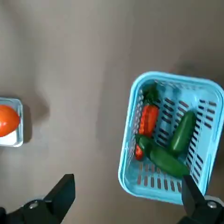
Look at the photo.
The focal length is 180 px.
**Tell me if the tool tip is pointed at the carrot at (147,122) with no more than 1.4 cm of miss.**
no

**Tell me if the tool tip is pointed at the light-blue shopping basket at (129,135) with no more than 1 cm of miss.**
no

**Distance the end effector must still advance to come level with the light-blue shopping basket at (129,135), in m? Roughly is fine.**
roughly 0.24 m

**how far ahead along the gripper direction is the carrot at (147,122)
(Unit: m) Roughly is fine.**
roughly 0.34 m

